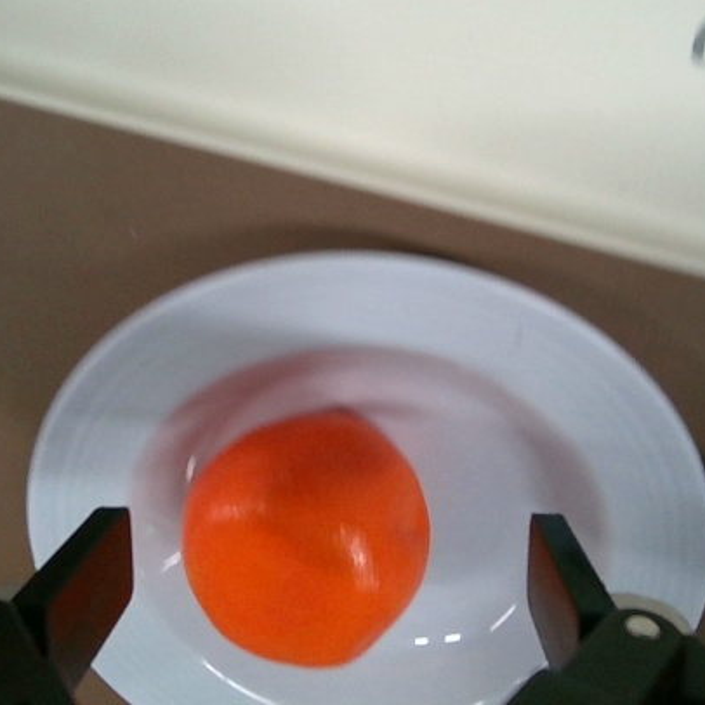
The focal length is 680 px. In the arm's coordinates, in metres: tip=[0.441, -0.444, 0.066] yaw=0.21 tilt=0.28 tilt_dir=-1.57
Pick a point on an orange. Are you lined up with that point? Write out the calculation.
Orange: pixel (308, 518)
Where the gripper would land: (351, 426)
Gap right in the image ≈ -0.012 m
Gap up in the image ≈ -0.016 m
Image right, in the arm's axes = (cos(yaw), sin(yaw)) = (cos(0.21), sin(0.21)) = (0.978, 0.208)
Image up, in the arm's axes = (-sin(yaw), cos(yaw)) = (-0.208, 0.978)
Move = gap right · image right + gap up · image up = -0.012 · (0.978, 0.208) + (-0.016) · (-0.208, 0.978) = (-0.008, -0.018) m
New position = tip + move = (0.441, -0.444) + (-0.008, -0.018) = (0.433, -0.462) m
Distance to move = √((-0.008)² + (-0.018)²) = 0.01970 m
Lined up (within 0.02 m)? 0.01970 < 0.02, so yes
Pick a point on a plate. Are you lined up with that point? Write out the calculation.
Plate: pixel (520, 414)
Where the gripper would land: (351, 426)
Gap right in the image ≈ 0.054 m
Gap up in the image ≈ 0.003 m
Image right, in the arm's axes = (cos(yaw), sin(yaw)) = (cos(0.21), sin(0.21)) = (0.978, 0.208)
Image up, in the arm's axes = (-sin(yaw), cos(yaw)) = (-0.208, 0.978)
Move = gap right · image right + gap up · image up = 0.054 · (0.978, 0.208) + 0.003 · (-0.208, 0.978) = (0.052, 0.014) m
New position = tip + move = (0.441, -0.444) + (0.052, 0.014) = (0.493, -0.430) m
Distance to move = √(0.052² + 0.014²) = 0.054 m
Lined up (within 0.02 m)? 0.054 ≥ 0.02, so no
